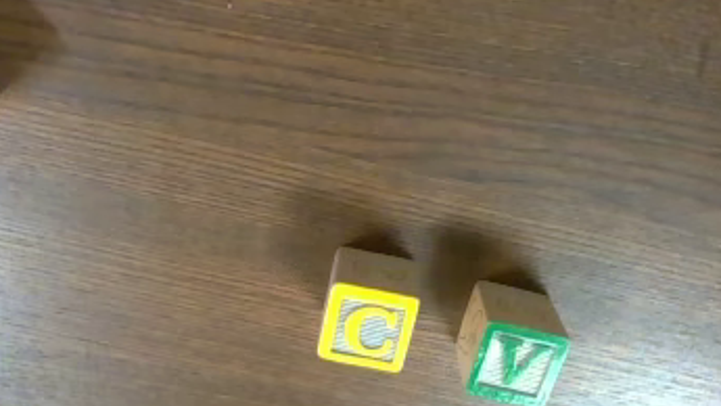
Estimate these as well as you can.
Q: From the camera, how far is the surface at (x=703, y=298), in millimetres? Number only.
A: 254
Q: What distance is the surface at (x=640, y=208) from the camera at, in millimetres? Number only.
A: 243
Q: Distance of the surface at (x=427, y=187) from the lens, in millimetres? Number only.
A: 243
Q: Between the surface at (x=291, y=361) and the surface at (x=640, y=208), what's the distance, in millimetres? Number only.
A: 145
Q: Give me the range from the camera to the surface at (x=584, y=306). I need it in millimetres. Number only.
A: 257
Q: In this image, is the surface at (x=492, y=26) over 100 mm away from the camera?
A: Yes.
